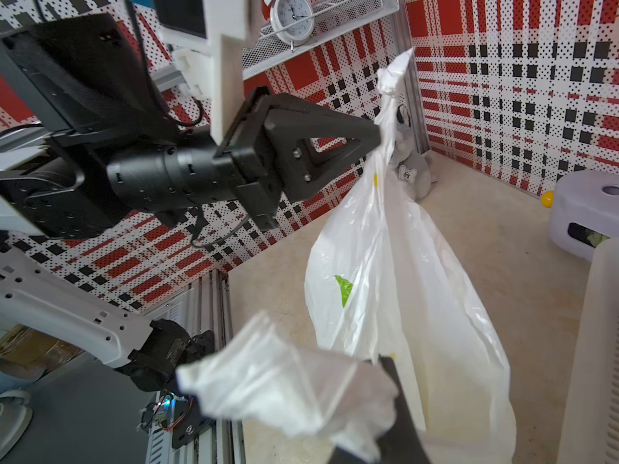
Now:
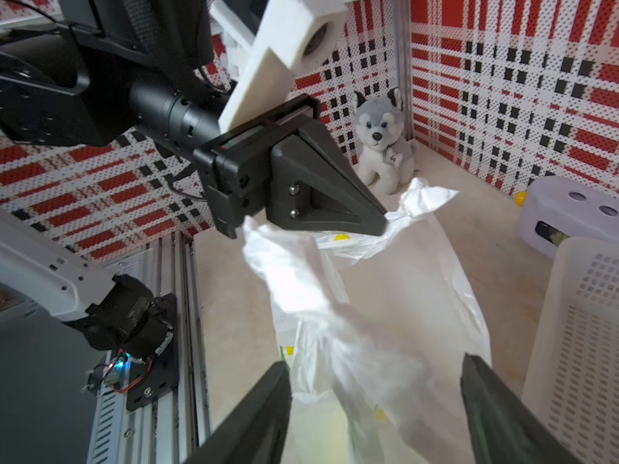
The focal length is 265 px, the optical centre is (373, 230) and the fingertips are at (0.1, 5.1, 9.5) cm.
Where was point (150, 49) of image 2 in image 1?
[116, 119]
